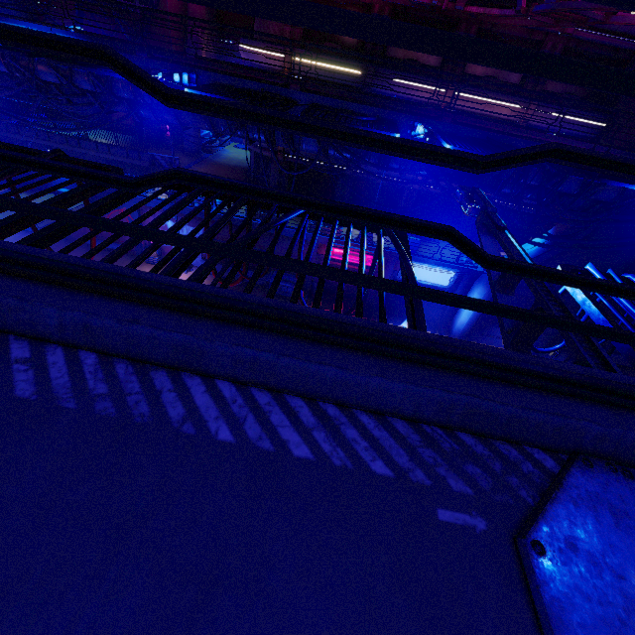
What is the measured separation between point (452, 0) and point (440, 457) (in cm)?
2373

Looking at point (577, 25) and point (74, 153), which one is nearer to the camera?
point (577, 25)

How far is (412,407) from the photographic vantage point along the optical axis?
53.2 inches

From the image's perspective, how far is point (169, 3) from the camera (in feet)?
82.7

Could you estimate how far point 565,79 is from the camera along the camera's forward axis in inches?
31.2

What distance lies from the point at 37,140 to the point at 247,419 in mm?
36640

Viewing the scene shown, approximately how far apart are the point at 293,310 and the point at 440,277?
21.7m

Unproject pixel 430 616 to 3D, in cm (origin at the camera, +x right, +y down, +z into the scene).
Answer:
(31, 83, 88)

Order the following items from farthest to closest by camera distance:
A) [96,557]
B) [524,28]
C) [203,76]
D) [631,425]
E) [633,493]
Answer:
[524,28], [203,76], [631,425], [633,493], [96,557]

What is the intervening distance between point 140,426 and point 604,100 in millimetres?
29070

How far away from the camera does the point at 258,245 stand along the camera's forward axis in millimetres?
22250

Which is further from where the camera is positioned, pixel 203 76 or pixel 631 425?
pixel 203 76

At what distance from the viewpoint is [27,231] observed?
23859mm

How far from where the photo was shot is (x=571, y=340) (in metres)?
1.82

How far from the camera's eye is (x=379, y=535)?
1016mm

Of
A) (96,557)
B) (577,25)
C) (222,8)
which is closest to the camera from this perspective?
(222,8)

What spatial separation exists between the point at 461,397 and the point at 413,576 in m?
0.66

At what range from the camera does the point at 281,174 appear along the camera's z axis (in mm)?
24688

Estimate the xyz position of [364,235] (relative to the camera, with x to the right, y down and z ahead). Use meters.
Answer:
(0.49, -0.85, 3.30)

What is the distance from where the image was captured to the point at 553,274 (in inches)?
44.1

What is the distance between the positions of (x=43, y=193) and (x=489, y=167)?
11.9 ft

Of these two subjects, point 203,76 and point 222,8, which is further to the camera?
point 203,76

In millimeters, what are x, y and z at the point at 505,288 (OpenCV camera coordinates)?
(1626, -253, 2746)
